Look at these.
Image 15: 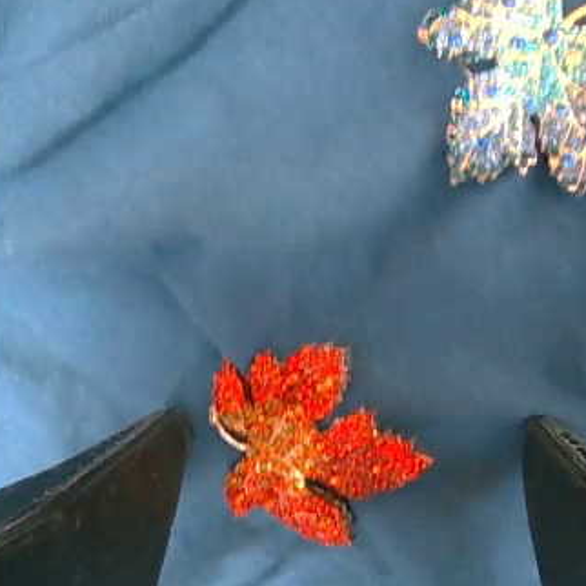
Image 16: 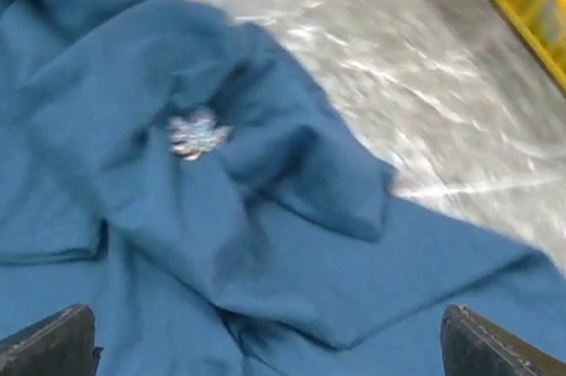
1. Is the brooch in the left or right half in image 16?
Left.
